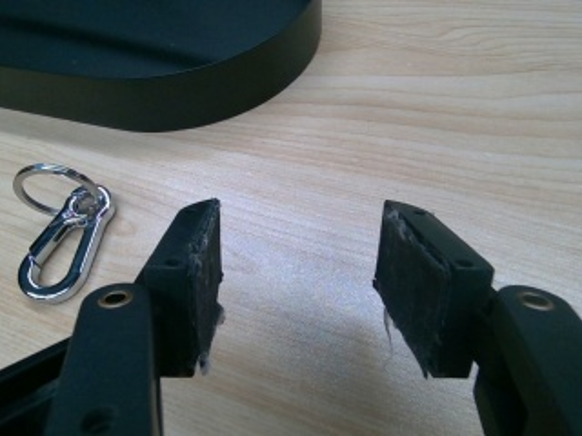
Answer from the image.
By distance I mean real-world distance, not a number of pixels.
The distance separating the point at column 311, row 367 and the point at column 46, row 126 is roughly 0.168 meters.
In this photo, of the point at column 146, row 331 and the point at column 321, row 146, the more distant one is the point at column 321, row 146.
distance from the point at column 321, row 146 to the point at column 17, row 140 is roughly 0.144 meters
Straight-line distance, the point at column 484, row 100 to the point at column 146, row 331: 0.176 meters.
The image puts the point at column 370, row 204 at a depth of 0.152 meters.
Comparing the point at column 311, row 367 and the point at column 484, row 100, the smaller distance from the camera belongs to the point at column 311, row 367.
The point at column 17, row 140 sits 0.181 meters from the camera.
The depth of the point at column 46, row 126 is 0.185 meters.
